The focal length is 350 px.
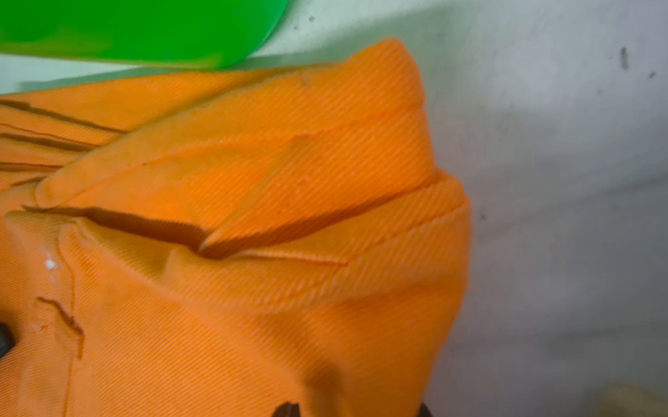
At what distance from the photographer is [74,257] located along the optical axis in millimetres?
173

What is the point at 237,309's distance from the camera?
102 mm

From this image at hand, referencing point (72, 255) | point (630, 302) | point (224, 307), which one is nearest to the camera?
point (630, 302)

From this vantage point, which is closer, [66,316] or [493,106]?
[493,106]

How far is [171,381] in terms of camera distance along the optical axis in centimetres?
14.0

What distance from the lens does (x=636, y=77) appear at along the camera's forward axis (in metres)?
0.08

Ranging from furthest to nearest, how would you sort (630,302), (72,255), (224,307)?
(72,255) → (224,307) → (630,302)

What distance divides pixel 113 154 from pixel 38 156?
0.07 metres

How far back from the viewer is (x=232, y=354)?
122mm

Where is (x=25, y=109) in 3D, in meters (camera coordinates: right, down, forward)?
(-0.165, -0.049, 0.202)

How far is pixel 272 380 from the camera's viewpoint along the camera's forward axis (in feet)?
0.38

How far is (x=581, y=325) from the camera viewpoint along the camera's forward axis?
0.09m

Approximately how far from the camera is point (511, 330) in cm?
9.8

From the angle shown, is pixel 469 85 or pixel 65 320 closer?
pixel 469 85

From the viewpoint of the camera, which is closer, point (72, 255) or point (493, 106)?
point (493, 106)

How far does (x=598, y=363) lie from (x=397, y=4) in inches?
4.25

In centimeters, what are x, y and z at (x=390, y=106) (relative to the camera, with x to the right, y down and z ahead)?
(1.4, -2.3, 8.7)

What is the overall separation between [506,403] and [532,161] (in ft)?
0.21

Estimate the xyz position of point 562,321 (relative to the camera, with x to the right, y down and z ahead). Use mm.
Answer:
(62, 29, 91)

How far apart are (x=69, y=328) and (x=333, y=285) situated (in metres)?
0.17

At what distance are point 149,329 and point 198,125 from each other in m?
0.08

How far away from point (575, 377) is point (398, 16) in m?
0.11

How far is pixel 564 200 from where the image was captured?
0.289 feet
